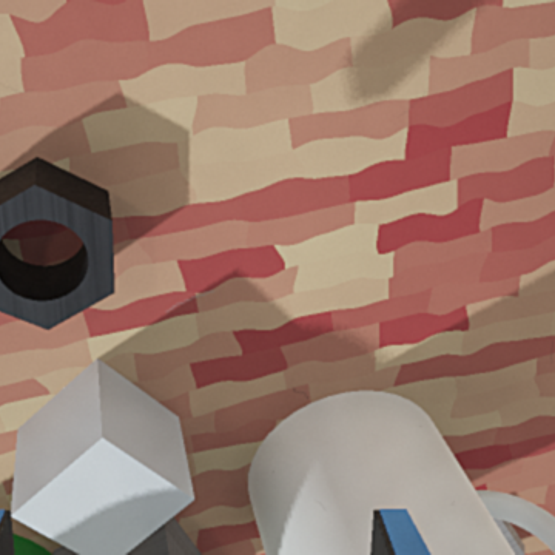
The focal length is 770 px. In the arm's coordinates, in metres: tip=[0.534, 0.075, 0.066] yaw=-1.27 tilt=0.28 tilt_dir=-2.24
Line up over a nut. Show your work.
Nut: pixel (23, 279)
Where the gripper would land: (151, 310)
Error right in the picture ~ -0.036 m
Error up in the picture ~ 0.021 m
Picture right, in the arm's axes = (cos(yaw), sin(yaw)) = (cos(-1.27), sin(-1.27)) = (0.296, -0.955)
Picture up, in the arm's axes = (-sin(yaw), cos(yaw)) = (0.955, 0.296)
Move = error right * picture right + error up * picture up = -0.036 * (0.296, -0.955) + 0.021 * (0.955, 0.296) = (0.009, 0.041) m
New position = tip + move = (0.534, 0.075) + (0.009, 0.041) = (0.543, 0.116) m
Distance to move = sqrt(0.009**2 + 0.041**2) = 0.042 m
Lined up before the move (within 0.02 m)? 0.042 >= 0.02, so no
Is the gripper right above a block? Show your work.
Block: pixel (100, 466)
Where the gripper would land: (151, 310)
Error right in the picture ~ -0.019 m
Error up in the picture ~ -0.028 m
Picture right, in the arm's axes = (cos(yaw), sin(yaw)) = (cos(-1.27), sin(-1.27)) = (0.296, -0.955)
Picture up, in the arm's axes = (-sin(yaw), cos(yaw)) = (0.955, 0.296)
Move = error right * picture right + error up * picture up = -0.019 * (0.296, -0.955) + (-0.028) * (0.955, 0.296) = (-0.032, 0.010) m
New position = tip + move = (0.534, 0.075) + (-0.032, 0.010) = (0.502, 0.085) m
Distance to move = sqrt((-0.032)**2 + 0.010**2) = 0.034 m
Lined up (within 0.02 m)? 0.034 >= 0.02, so no
